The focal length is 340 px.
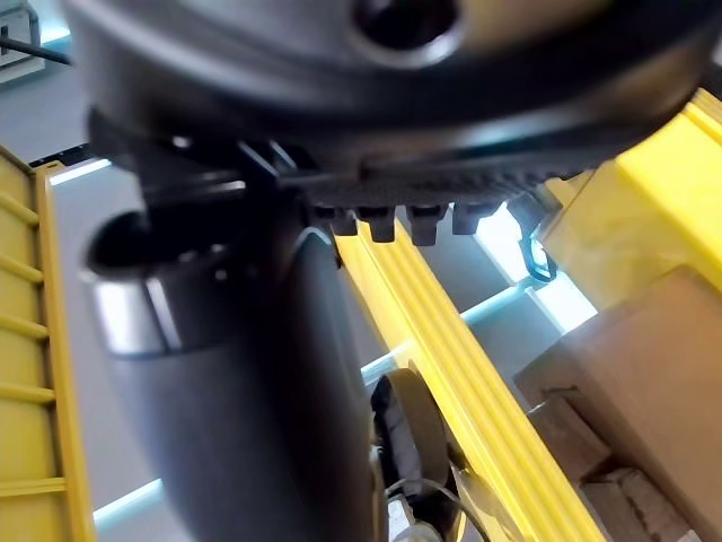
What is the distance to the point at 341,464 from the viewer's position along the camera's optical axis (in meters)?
0.068

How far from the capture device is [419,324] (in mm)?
298

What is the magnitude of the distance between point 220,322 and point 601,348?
60.0 centimetres

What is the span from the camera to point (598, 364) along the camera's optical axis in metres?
0.503

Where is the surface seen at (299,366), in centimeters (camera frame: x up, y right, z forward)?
(-1.5, -1.2, 5.8)

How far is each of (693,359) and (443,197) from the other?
645mm

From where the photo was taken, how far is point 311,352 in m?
0.060

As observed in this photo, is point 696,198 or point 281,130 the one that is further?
point 696,198

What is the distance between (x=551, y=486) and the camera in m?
0.256

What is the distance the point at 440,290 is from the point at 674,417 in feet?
1.437

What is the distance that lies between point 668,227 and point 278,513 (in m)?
0.768

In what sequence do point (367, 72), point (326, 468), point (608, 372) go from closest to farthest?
point (367, 72), point (326, 468), point (608, 372)

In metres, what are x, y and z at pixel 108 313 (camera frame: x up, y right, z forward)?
(-0.005, -0.035, 0.046)

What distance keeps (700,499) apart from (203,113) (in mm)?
686

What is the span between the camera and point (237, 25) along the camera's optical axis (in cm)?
4.1

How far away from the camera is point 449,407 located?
0.955 ft

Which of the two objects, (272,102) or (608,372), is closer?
(272,102)

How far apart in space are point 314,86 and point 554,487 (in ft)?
1.036

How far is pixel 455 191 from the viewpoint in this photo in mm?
67

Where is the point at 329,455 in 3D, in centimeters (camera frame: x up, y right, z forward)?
(-3.4, -0.7, 6.5)

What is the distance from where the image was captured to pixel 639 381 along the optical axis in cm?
49.1

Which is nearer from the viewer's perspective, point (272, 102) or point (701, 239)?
point (272, 102)

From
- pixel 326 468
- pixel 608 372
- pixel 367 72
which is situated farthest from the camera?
pixel 608 372
